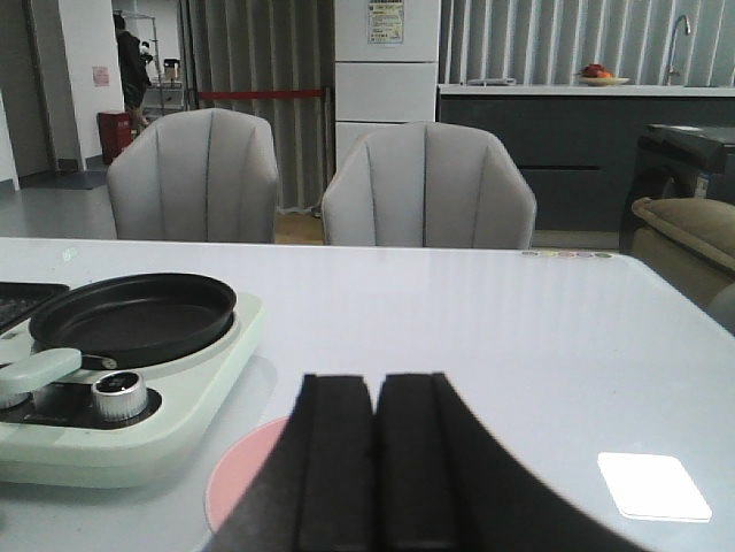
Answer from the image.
Give the depth of the surface at (30, 476) relative to the camera. Measure in centimeters. No need to be exact. Write numbers in words.
thirty-six centimetres
What's the z-distance of the surface at (654, 444) from the camera? Measure in centimeters. No need to be exact. Write numbers in words.
forty-six centimetres
Estimate the camera's range to the surface at (419, 190). Measure in centimeters. No need to be exact. Write numbers in words.
one hundred thirty-nine centimetres
